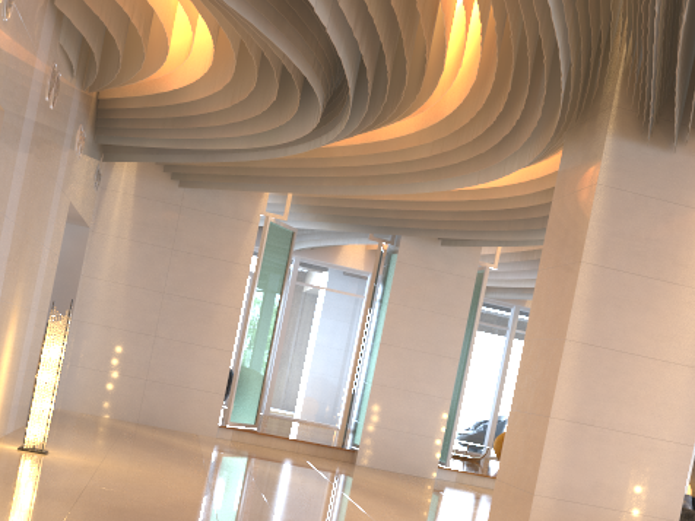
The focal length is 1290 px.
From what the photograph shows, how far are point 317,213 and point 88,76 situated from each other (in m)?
7.00

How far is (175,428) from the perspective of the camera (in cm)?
1937

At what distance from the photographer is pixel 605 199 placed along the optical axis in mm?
10180

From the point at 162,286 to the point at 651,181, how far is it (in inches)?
418

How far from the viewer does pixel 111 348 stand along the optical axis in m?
19.3

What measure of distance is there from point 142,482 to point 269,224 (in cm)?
882

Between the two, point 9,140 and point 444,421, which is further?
point 444,421

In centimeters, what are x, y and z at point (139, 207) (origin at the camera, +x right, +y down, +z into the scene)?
(-298, -73, 1953)

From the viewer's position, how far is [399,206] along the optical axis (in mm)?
18673

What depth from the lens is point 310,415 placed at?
88.6 ft

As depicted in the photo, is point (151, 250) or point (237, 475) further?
point (151, 250)

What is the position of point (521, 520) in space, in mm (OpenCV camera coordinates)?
(1380, 2063, 10114)

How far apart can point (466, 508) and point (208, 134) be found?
5.23 m

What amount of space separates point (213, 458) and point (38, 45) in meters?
6.21

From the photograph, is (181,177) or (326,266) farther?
(326,266)

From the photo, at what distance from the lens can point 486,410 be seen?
90.2 feet

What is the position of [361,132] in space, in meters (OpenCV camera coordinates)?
(0.16, -1.31, 13.74)

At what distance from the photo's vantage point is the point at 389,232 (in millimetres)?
19752

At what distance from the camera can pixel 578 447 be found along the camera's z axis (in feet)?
32.9

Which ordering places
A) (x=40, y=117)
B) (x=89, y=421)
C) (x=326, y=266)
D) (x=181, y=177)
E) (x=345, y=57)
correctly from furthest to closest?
(x=326, y=266)
(x=181, y=177)
(x=89, y=421)
(x=40, y=117)
(x=345, y=57)

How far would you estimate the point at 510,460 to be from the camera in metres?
10.9

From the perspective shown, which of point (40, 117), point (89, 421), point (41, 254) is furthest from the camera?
point (89, 421)

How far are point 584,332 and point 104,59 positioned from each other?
689cm
